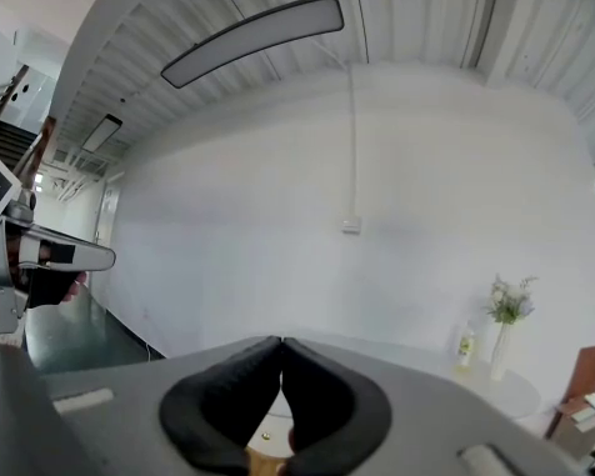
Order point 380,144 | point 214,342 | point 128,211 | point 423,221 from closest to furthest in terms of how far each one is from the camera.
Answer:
point 423,221 < point 380,144 < point 214,342 < point 128,211

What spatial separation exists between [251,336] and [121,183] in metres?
2.89

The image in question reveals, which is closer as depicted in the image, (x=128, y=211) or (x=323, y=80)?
(x=323, y=80)

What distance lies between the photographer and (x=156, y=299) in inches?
54.97

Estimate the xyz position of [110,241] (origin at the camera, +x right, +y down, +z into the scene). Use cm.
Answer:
(-260.2, 2.5, 194.2)

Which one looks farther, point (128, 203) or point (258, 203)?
point (128, 203)

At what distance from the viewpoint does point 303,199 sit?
43.01 inches

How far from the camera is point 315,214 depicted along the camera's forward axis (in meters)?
1.05

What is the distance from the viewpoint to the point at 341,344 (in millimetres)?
890

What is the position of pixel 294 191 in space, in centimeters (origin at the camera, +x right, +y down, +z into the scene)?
(-1.7, -27.7, 111.8)

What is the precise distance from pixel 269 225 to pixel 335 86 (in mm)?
1110

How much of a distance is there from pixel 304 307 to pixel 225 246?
2.154 feet

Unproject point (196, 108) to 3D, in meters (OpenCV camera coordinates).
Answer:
(-1.063, -1.433, 1.671)

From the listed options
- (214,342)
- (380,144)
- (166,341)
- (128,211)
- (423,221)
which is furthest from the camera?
(128,211)

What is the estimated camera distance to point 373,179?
0.98 meters

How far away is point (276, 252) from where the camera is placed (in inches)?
42.89

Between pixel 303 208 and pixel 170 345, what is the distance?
156.1cm

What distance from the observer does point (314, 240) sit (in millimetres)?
1031

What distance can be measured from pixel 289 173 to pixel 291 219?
0.995 ft

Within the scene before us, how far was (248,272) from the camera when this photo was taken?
1129mm

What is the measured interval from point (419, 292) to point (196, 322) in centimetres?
143.3

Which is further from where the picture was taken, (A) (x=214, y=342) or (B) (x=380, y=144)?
(A) (x=214, y=342)

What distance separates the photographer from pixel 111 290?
176.7 cm
